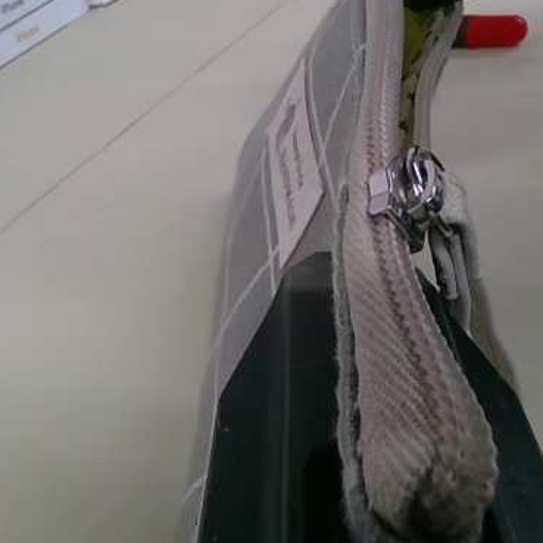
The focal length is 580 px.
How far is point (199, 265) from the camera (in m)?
0.222
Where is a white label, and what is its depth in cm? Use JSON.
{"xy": [296, 183], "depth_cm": 13.2}
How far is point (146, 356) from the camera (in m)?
0.190
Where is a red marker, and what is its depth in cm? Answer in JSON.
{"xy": [483, 31], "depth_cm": 30.9}
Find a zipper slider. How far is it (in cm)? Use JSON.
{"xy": [406, 189], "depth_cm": 7.5}
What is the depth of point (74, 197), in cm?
29.0
